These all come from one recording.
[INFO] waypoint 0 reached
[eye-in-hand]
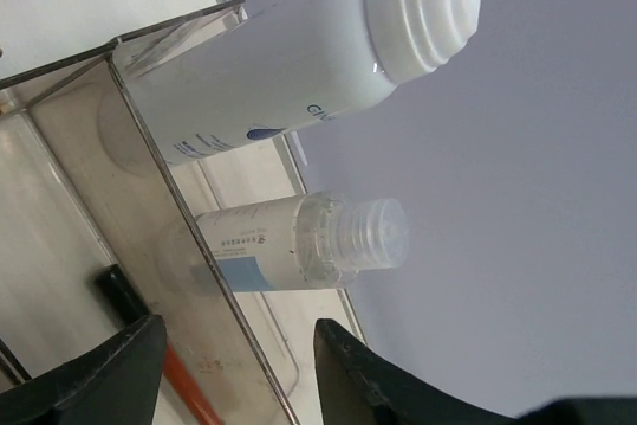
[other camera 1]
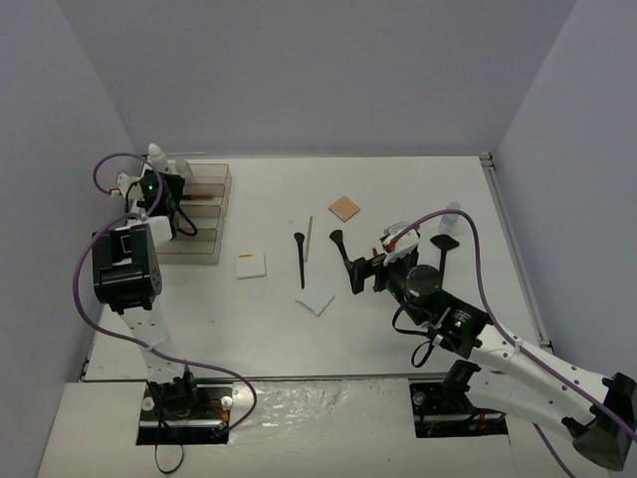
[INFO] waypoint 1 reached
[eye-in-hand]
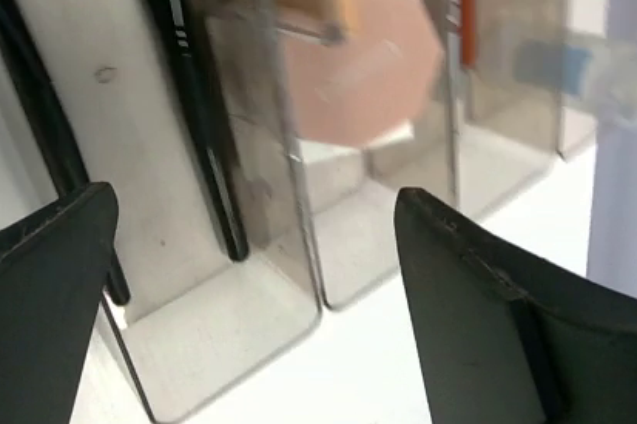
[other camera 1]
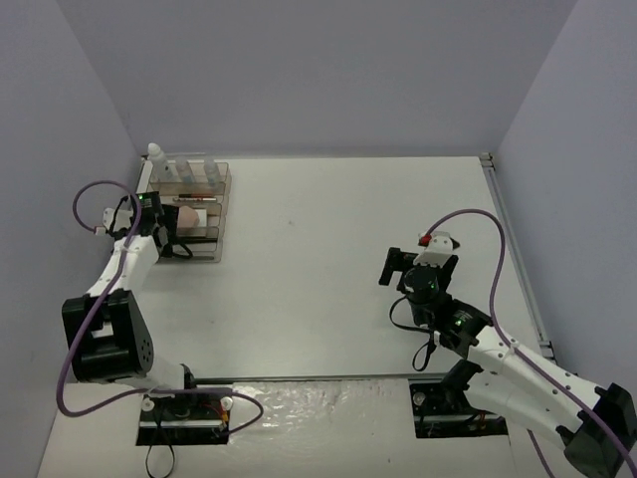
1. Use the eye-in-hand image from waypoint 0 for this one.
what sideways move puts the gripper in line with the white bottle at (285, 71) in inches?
0.6 in to the right
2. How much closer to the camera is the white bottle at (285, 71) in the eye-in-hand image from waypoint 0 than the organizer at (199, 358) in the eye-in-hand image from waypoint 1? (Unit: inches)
3.5 in
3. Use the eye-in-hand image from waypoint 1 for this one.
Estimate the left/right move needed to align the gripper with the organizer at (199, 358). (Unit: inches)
1.0 in to the left
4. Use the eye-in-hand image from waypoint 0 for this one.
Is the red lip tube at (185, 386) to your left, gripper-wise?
yep
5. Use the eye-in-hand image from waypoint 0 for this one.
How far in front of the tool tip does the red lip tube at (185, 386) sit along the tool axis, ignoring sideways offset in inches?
~0.8 in
